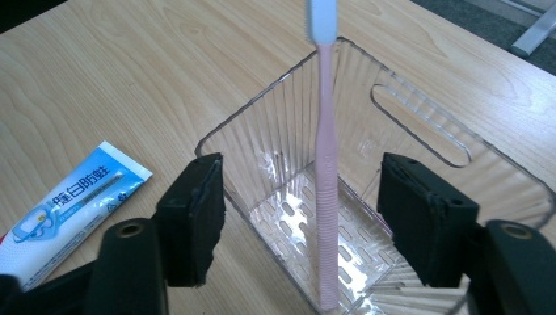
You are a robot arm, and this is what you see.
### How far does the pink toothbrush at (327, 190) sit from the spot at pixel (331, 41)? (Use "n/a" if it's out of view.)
71 mm

